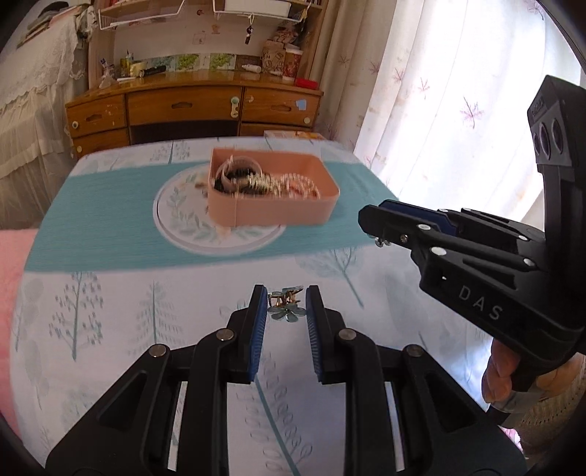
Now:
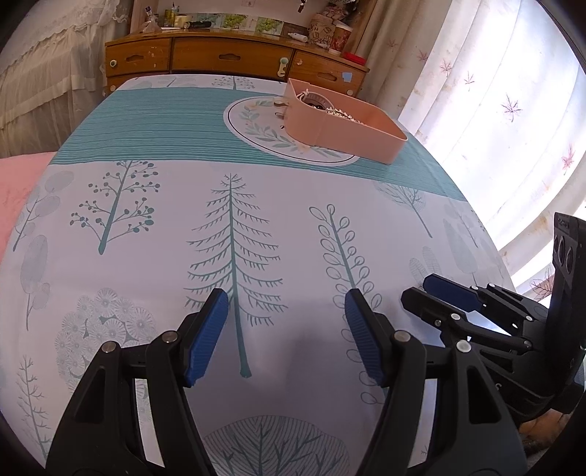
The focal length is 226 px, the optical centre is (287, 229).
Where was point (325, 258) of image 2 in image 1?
hidden
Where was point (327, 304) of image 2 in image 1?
[232, 398]
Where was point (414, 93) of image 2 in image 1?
[369, 111]
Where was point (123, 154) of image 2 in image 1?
[75, 264]
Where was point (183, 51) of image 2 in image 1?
[137, 105]
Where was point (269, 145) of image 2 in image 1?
[190, 238]
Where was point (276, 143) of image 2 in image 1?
[197, 234]
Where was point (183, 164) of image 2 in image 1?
[118, 276]
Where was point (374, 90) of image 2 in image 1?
[332, 113]
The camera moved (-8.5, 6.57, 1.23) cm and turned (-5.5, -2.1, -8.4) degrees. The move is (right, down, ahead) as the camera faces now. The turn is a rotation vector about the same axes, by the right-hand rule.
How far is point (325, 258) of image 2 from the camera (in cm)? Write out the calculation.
Match in image 1: hidden, so can't triangulate
Depth by eye ~ 16.5 cm
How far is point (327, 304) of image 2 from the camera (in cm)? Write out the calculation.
Match in image 1: (232, 398)
Lens distortion: too large to triangulate
Depth by eye ~ 14.3 cm
